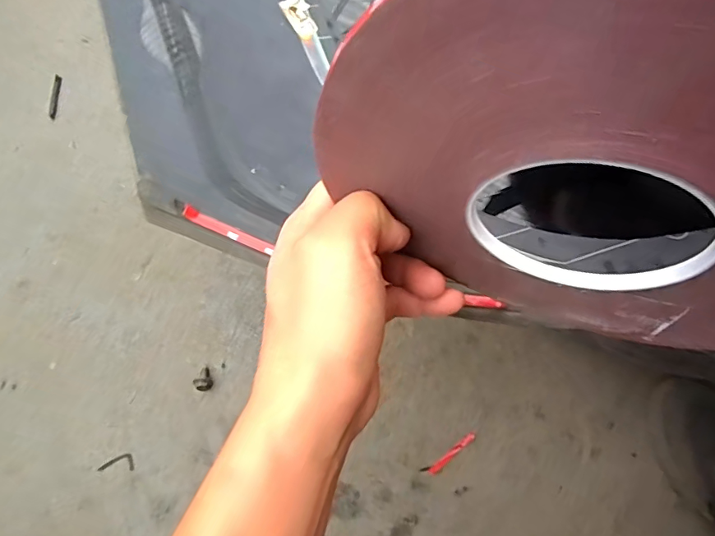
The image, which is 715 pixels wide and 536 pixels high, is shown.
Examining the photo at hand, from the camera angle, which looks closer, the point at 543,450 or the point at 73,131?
the point at 543,450

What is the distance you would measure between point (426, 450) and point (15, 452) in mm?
420

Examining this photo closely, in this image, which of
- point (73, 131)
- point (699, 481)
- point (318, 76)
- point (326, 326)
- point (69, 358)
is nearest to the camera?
point (326, 326)

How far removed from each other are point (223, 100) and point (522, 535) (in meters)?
0.471

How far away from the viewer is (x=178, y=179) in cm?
26.0

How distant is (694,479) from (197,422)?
48.7 cm

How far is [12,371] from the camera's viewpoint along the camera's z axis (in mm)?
506

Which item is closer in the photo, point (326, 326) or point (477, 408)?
point (326, 326)

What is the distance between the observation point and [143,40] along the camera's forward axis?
0.287m

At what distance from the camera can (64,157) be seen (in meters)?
0.570

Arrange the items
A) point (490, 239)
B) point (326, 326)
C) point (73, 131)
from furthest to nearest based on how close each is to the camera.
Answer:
1. point (73, 131)
2. point (490, 239)
3. point (326, 326)

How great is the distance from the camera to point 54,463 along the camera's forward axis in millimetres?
479

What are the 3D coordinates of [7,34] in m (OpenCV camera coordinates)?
(-0.461, -0.307, 0.621)

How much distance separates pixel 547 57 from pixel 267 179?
190 millimetres

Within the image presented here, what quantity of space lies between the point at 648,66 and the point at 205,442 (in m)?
0.489

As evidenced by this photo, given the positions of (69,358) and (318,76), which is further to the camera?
(69,358)

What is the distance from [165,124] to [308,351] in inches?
7.05

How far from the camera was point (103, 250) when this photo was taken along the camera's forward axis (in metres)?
0.541

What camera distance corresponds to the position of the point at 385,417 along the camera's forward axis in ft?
1.611

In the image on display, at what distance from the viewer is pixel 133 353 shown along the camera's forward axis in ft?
1.678

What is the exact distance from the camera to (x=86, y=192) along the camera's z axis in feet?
1.836

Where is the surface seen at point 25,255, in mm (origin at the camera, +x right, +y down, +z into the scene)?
(-382, -15, 541)

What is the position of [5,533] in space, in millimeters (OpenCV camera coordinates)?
(-342, 258, 457)
